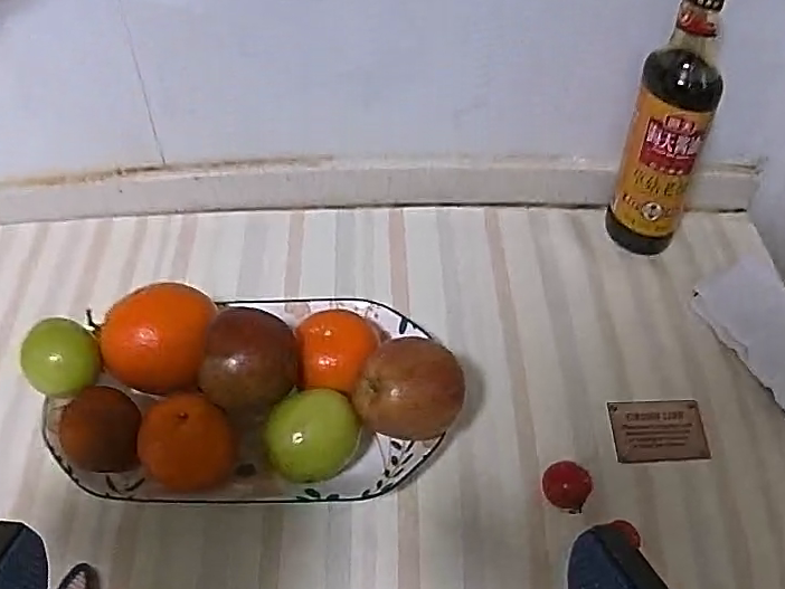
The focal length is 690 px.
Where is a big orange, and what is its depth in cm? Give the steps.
Pixel: (157, 335)
Endpoints: (139, 390), (169, 282)
Span in the image = √((169 - 139)² + (390 - 282)²) = 112 px
Physical span ≈ 7.2 cm
Distance = focal length × physical span / span in the image = 690 × 7.2 / 112 = 44.4 cm
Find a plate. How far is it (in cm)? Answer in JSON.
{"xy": [400, 464], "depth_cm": 41.7}
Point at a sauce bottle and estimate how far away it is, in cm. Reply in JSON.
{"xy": [665, 140], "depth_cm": 44.2}
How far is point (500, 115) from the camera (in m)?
0.518
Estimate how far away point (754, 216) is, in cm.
55.7
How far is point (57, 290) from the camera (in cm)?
55.7
